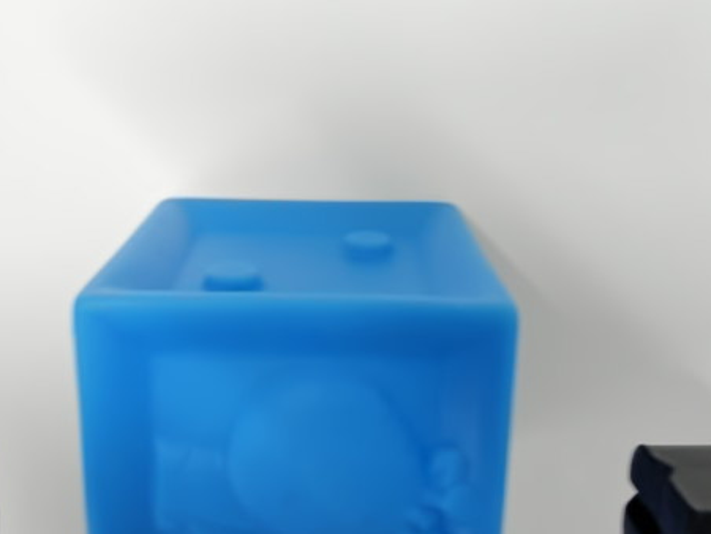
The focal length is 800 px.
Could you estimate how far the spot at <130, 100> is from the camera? approx. 137 mm
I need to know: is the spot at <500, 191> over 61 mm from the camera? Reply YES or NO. YES
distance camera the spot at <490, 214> approx. 145 mm
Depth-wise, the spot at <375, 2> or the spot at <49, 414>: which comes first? the spot at <375, 2>
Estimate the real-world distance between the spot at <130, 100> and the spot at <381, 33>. approx. 45 mm
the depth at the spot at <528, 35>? approx. 136 mm
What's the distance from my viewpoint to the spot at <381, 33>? approx. 135 mm
